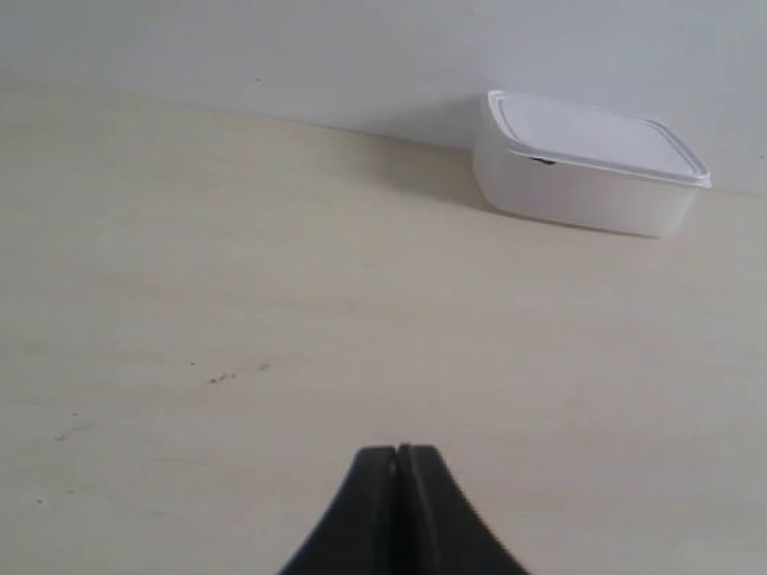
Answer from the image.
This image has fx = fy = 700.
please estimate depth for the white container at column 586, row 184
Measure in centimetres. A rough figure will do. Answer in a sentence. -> In this image, the depth of the white container at column 586, row 184 is roughly 57 centimetres.
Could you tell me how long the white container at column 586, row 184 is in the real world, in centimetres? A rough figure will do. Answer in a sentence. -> A ruler laid along the white container at column 586, row 184 would read about 19 centimetres.
